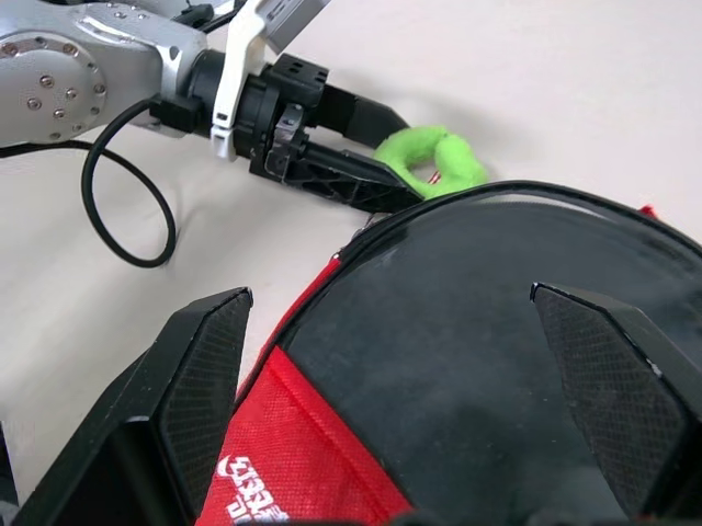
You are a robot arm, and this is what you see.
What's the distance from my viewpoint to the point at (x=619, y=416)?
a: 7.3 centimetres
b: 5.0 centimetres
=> a
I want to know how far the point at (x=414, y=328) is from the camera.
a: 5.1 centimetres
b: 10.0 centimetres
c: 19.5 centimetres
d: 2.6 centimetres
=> c
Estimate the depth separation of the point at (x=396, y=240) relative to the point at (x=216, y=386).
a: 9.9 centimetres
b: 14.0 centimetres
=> b
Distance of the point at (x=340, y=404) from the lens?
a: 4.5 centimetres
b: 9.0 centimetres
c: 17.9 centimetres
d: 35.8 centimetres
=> c
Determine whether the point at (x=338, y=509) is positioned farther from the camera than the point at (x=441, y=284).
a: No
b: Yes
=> a
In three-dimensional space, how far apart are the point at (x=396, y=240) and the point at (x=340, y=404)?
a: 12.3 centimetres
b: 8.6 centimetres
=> b
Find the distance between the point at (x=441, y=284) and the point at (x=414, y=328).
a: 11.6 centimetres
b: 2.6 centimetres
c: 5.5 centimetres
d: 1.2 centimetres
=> b
